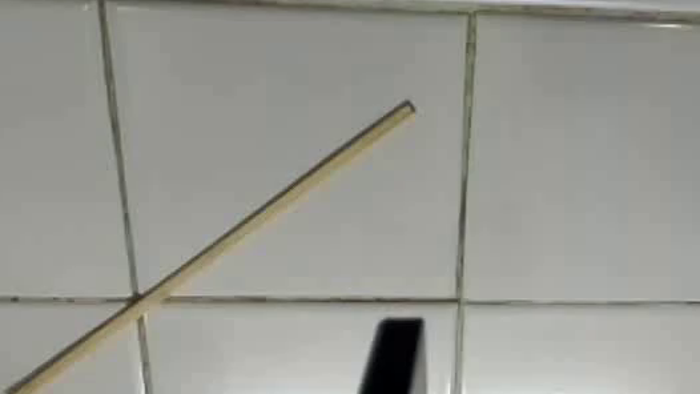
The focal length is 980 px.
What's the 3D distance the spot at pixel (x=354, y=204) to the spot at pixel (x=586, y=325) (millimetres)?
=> 95mm
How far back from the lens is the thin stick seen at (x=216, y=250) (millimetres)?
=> 339mm
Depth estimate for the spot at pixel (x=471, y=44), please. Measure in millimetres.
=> 304mm
